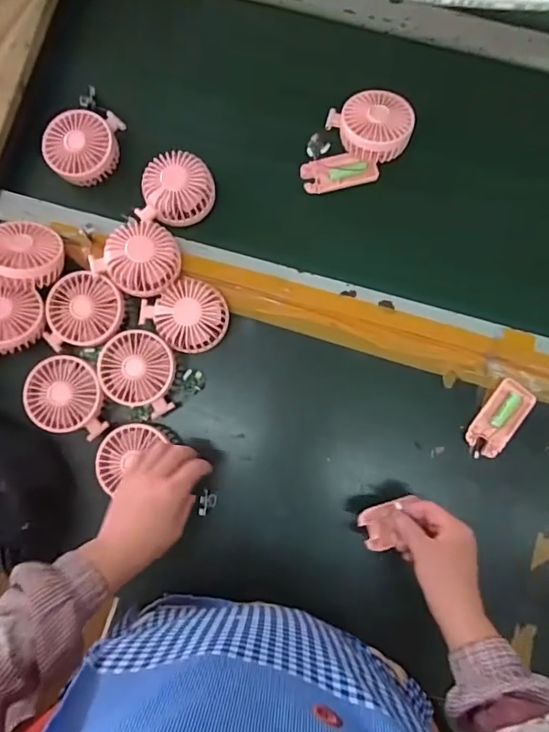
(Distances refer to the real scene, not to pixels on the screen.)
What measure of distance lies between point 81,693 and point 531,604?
54.0 centimetres

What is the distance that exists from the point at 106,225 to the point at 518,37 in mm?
610

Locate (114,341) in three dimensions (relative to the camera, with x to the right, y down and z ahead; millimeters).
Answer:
(-191, -30, 592)

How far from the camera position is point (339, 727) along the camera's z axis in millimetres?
256

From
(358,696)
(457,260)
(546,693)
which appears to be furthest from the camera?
(457,260)

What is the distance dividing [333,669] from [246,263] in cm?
45.0

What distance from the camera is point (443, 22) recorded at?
666 mm

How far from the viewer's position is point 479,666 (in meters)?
0.409

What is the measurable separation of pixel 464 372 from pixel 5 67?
0.709 meters

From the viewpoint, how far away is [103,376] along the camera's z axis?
60.0 centimetres

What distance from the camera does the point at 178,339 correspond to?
1.951 feet

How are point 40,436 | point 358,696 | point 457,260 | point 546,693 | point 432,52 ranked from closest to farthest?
1. point 358,696
2. point 546,693
3. point 40,436
4. point 432,52
5. point 457,260

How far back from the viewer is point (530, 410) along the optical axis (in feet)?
1.970

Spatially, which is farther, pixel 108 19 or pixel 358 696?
pixel 108 19

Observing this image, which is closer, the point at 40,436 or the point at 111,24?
the point at 40,436

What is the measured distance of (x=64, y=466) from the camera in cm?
58.8

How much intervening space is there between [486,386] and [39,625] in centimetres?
53.1

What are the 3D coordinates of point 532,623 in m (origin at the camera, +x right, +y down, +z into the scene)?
(0.307, 0.306, 0.592)

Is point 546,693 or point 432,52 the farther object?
point 432,52

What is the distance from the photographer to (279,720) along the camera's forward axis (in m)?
0.246

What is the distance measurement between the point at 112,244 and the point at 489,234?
537mm

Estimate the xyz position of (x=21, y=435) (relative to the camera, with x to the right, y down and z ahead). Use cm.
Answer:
(-28.6, 7.8, 56.5)

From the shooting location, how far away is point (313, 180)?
2.090ft
